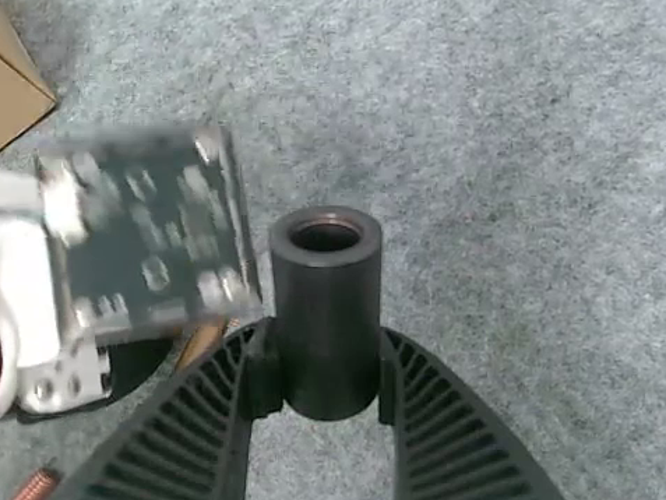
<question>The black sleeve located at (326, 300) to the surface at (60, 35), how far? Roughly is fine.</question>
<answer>About 282 mm</answer>
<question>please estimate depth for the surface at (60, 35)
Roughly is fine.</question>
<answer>About 325 mm</answer>
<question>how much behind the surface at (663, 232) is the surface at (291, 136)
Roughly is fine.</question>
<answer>About 51 mm</answer>
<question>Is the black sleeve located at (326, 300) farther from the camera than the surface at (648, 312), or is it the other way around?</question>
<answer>The surface at (648, 312)</answer>
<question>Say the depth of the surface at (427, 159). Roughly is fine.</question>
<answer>About 250 mm</answer>
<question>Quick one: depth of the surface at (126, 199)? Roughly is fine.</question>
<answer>About 122 mm</answer>
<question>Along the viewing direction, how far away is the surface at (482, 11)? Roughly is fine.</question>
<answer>About 268 mm</answer>
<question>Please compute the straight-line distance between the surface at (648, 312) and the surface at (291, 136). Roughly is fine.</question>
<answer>About 153 mm</answer>
